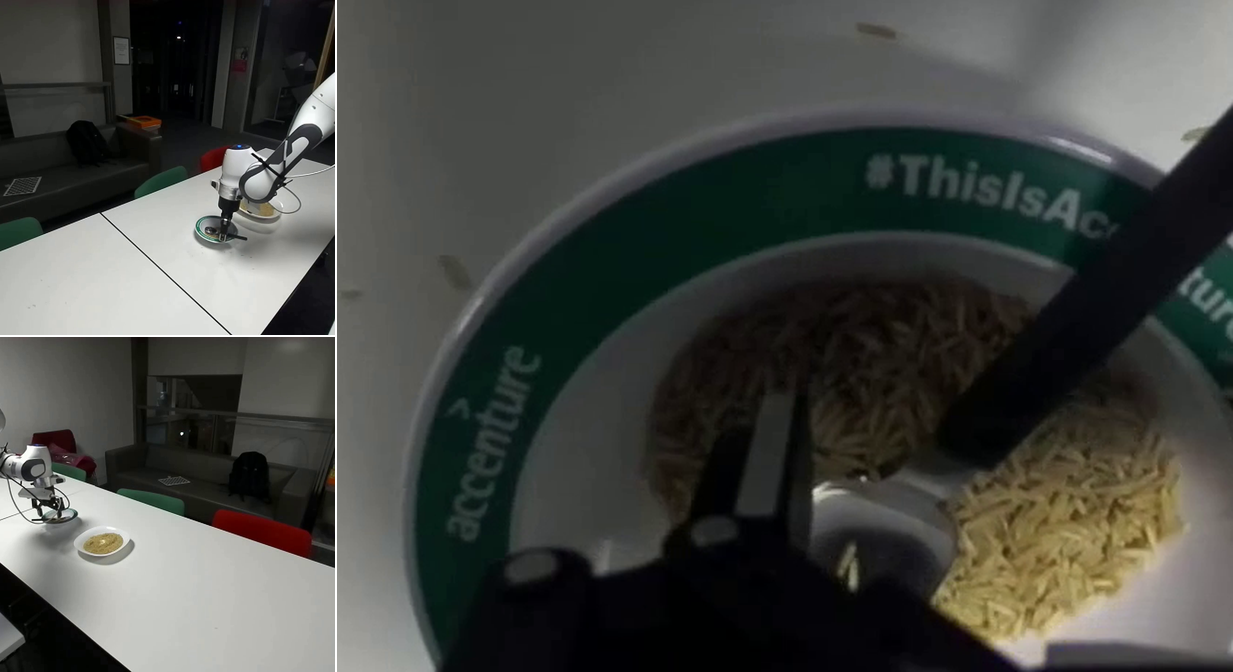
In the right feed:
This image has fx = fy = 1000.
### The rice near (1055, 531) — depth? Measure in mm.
194 mm

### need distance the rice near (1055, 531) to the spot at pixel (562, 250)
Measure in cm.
11.0 cm

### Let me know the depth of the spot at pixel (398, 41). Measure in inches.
7.5 in

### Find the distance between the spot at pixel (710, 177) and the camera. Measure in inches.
5.7 in

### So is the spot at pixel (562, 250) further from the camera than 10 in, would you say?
no

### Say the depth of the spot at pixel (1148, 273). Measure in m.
0.139 m

